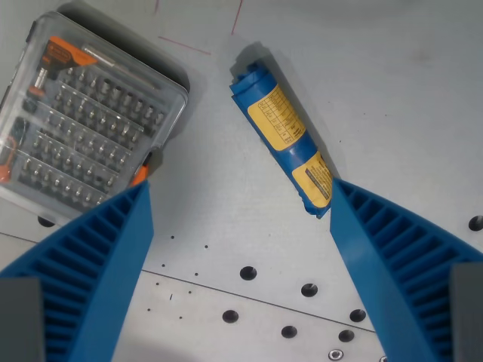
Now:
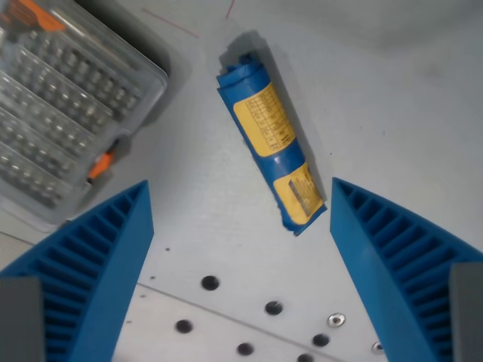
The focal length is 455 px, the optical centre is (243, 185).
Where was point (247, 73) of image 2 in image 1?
[255, 79]
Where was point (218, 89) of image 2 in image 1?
[232, 96]
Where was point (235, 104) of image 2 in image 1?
[248, 107]
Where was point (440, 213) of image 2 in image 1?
[451, 183]
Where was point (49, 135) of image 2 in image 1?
[93, 156]
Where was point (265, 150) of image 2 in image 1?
[280, 144]
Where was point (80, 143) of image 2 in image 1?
[120, 160]
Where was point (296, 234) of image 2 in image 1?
[319, 217]
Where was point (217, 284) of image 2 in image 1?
[255, 274]
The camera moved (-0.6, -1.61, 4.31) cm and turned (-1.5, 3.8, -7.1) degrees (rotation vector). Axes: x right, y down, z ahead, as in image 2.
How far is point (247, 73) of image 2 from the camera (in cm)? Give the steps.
In image 1: (255, 79)
Lens distortion: small
Corrected for the turn = (255, 79) rotated by (1.5, -3.8, 7.1) degrees = (239, 67)
Parallax in x = 239 - 247 = -8 px, too small to triangulate
Depth ≈ 32.4 cm
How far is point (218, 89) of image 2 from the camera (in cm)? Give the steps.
In image 1: (232, 96)
Lens distortion: small
Corrected for the turn = (232, 96) rotated by (1.5, -3.8, 7.1) degrees = (214, 81)
Parallax in y = 81 - 89 = -8 px, too small to triangulate
Depth ≈ 34.5 cm
